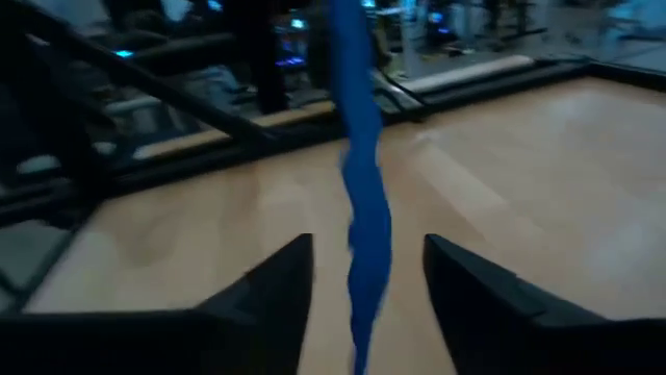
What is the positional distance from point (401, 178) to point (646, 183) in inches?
8.19

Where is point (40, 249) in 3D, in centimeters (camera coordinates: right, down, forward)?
(-32.4, 6.6, 36.6)

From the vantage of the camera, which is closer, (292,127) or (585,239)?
(585,239)

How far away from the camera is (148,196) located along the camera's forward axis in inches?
17.12

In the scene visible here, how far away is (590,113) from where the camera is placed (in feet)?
1.35

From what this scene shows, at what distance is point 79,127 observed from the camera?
40.3cm

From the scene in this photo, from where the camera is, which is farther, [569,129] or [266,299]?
[569,129]

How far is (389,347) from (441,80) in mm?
519

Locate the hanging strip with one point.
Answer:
[363, 218]

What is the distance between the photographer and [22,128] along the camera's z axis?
42.09 inches

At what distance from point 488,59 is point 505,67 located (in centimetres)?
347.4

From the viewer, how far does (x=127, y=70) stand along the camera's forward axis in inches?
15.27

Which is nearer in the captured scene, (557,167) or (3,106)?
(557,167)

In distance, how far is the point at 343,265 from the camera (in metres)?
0.27

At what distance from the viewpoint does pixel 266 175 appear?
0.42 meters

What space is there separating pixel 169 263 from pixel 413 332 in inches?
8.92

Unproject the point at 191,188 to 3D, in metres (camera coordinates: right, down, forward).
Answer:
(-0.184, -0.001, 0.432)

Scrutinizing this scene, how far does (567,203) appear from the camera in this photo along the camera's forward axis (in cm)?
27.8
